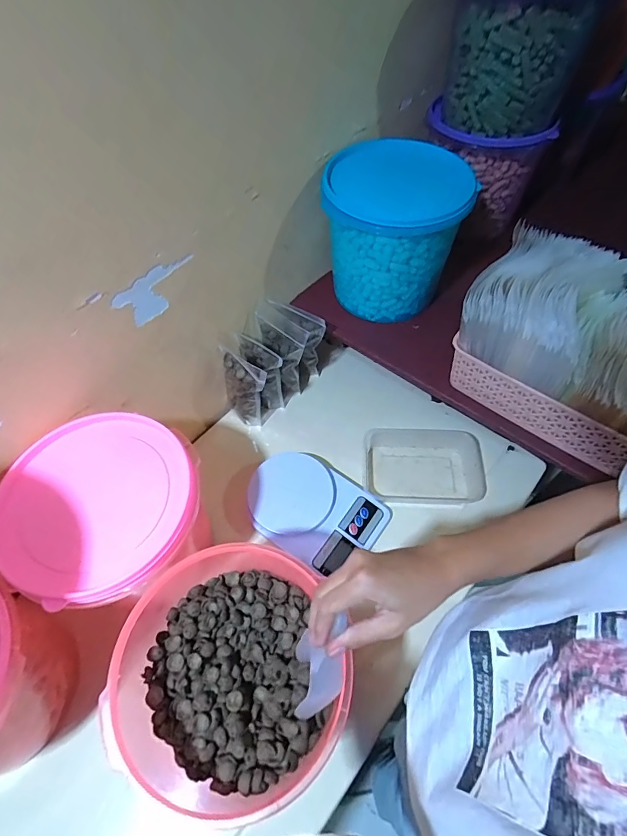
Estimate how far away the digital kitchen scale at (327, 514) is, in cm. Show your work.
Edges: (256, 470), (370, 548)
Real size ≈ 20.2 cm
Size in the image = sqrt((370 - 256)^2 + (548 - 470)^2) = 138 px
Focal length ≈ 420 px
Distance from the camera = focal length * real size / size in the image = 420 * 20.2 / 138 = 61.5 cm
